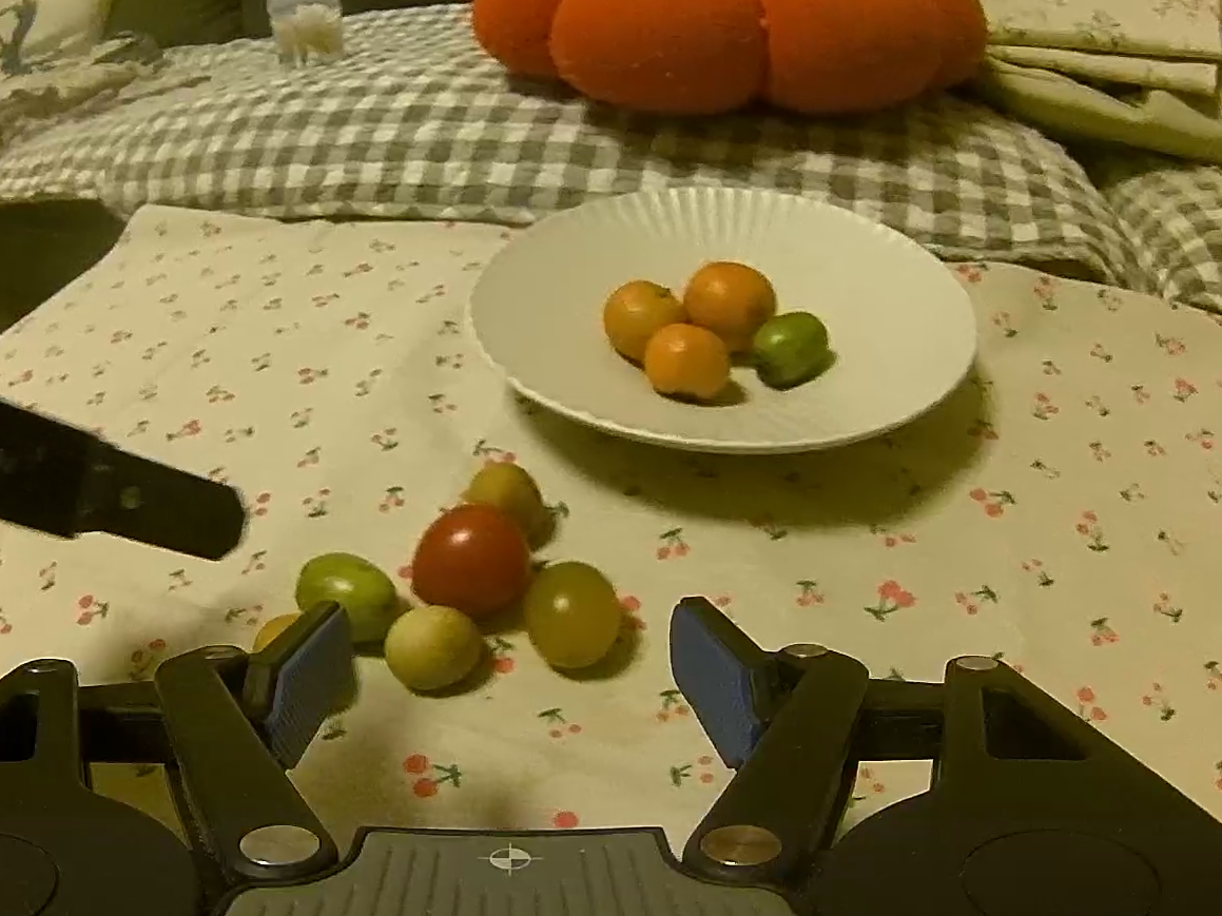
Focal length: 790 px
1. If each had a box made to fit it snugly and you swapped their boxes, which would not fit in its new box, the red tomato at x=472, y=556 or the large orange pumpkin cushion at x=836, y=23?
the large orange pumpkin cushion
2. Say the white plate at x=900, y=323 is blown leftward. Does it drift toward the middle or the edge of the image?
the middle
